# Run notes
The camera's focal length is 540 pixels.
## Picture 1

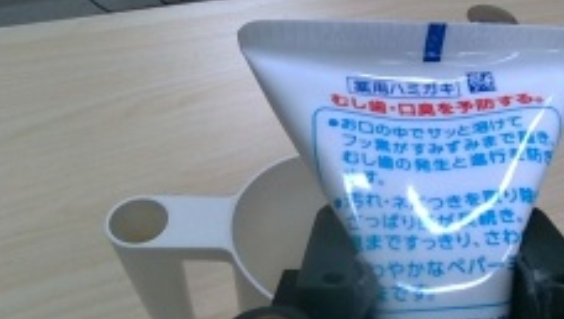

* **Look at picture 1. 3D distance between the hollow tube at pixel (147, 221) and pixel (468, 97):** 6 inches.
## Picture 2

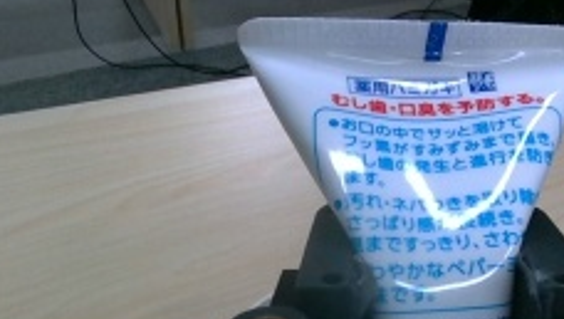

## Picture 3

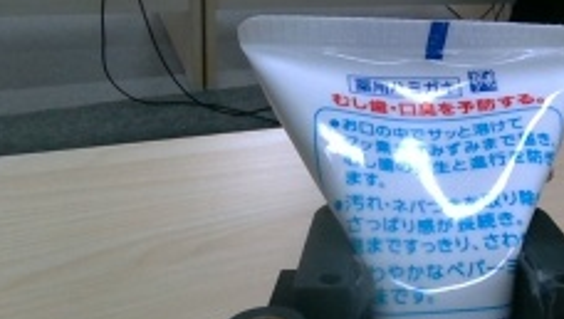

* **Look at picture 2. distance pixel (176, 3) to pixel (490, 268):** 59 inches.
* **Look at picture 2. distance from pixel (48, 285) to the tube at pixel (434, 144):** 12 inches.
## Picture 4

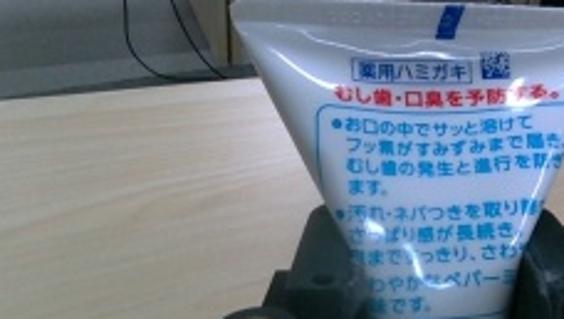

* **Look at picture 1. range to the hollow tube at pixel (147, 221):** 8 inches.
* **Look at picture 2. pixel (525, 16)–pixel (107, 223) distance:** 56 inches.
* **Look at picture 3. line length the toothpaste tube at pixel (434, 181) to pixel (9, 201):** 13 inches.
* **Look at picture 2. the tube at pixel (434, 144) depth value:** 3 inches.
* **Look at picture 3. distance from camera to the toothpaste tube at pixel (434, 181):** 3 inches.
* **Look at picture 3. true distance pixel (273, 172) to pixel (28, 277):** 7 inches.
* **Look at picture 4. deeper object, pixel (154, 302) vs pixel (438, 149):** Pixel (154, 302).
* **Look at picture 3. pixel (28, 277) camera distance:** 13 inches.
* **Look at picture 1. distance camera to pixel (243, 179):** 13 inches.
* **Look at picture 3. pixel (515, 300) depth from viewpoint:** 3 inches.
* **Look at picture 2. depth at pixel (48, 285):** 13 inches.
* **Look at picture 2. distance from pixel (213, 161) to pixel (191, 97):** 3 inches.
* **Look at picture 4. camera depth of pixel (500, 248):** 3 inches.
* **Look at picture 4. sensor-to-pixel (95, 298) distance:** 10 inches.
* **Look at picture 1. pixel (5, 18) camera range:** 57 inches.
